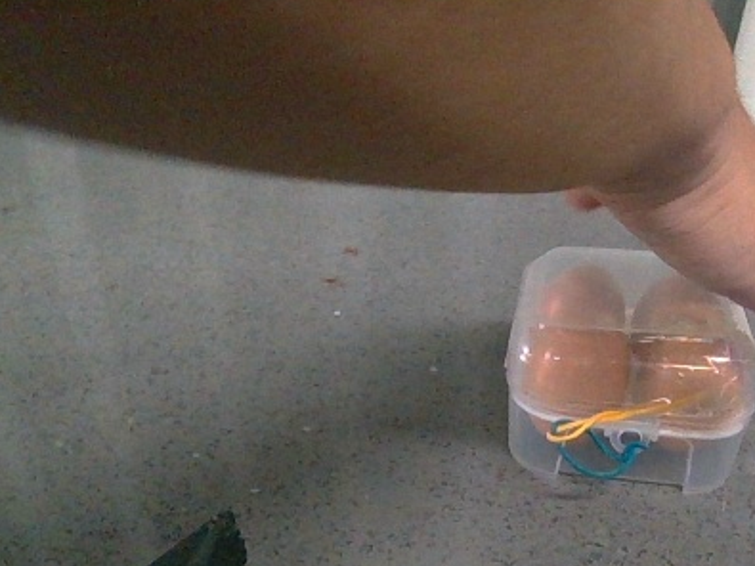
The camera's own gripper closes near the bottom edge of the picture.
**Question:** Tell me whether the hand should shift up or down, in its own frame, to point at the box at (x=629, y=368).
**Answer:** down

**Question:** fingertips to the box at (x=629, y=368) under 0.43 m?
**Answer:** yep

